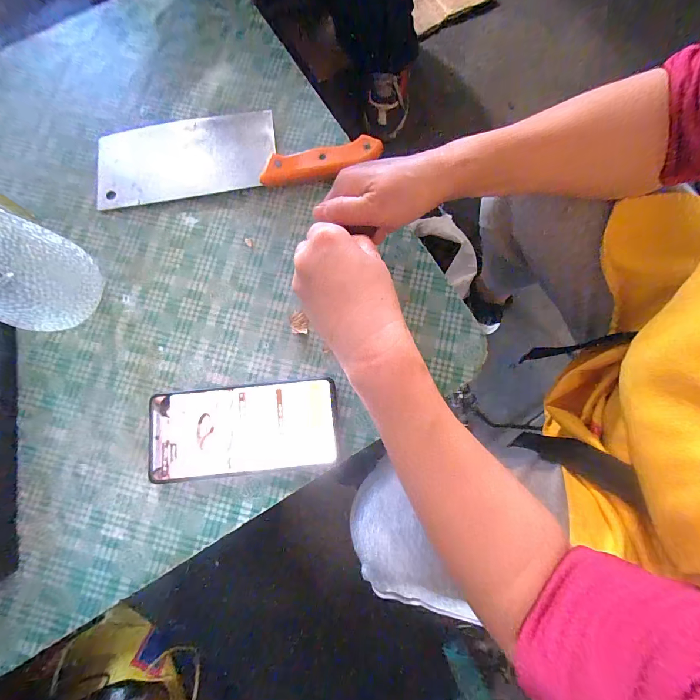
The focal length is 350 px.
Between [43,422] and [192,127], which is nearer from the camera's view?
[43,422]

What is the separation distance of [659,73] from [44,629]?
667 millimetres

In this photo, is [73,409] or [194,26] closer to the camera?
[73,409]

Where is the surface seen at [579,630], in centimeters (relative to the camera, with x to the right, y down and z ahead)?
(11.5, 14.0, 17.3)

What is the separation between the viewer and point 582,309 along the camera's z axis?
41.8 centimetres

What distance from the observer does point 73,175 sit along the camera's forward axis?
364 mm

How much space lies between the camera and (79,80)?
386 mm

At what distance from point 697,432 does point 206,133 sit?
47.1 centimetres

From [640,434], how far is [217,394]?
1.054ft

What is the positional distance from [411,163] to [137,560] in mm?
396

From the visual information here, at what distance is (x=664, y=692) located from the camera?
0.451 ft

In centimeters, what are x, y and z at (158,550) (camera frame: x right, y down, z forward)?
(-16.3, 17.1, 29.7)

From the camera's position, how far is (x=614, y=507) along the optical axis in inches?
12.23

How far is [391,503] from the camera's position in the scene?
10.81 inches

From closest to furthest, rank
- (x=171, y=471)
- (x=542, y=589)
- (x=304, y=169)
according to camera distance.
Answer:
1. (x=542, y=589)
2. (x=171, y=471)
3. (x=304, y=169)

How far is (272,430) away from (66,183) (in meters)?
0.335

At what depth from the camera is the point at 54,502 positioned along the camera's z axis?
30.6 cm

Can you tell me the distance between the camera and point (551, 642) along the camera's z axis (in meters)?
0.179

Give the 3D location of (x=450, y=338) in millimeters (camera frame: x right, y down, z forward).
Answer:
(95, -11, 328)

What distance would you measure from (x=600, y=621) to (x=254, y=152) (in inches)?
17.76

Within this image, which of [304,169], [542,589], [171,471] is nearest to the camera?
[542,589]

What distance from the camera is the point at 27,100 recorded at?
370 millimetres

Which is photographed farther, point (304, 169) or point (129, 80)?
point (129, 80)
